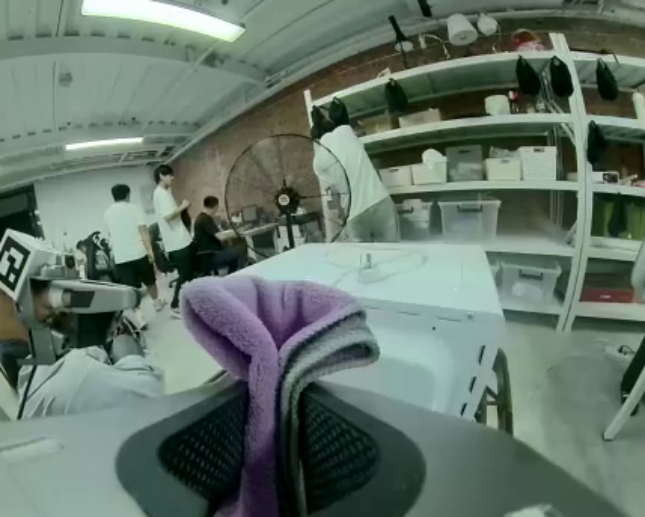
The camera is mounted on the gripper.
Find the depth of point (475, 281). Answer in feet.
approximately 0.9 ft
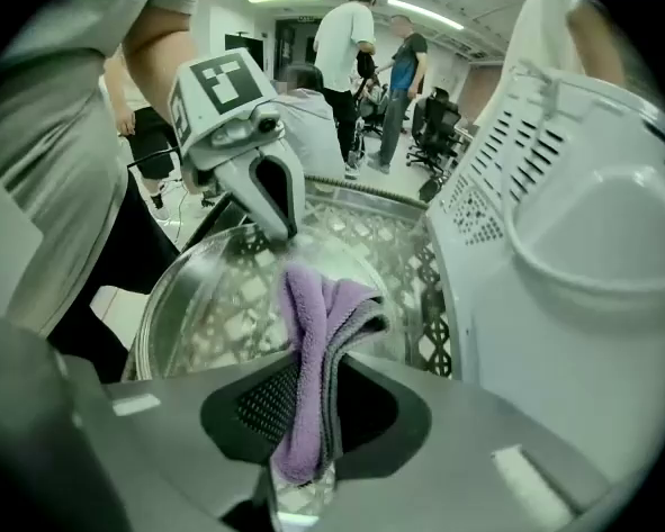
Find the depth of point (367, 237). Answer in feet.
approximately 0.8 ft
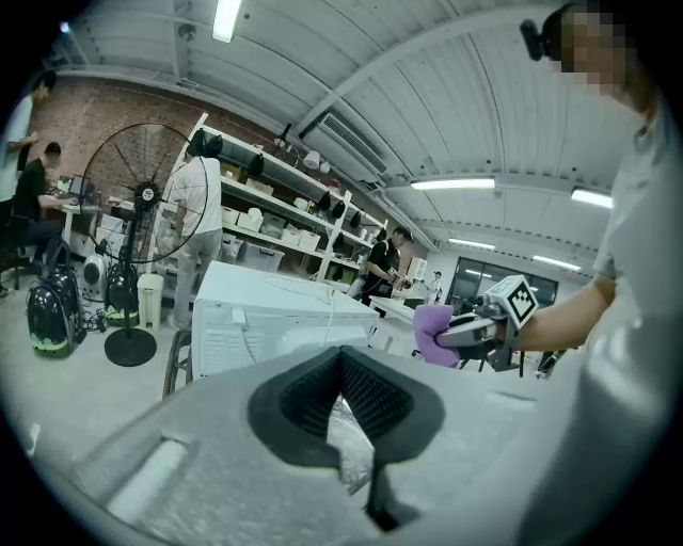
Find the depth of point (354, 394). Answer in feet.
approximately 0.3 ft
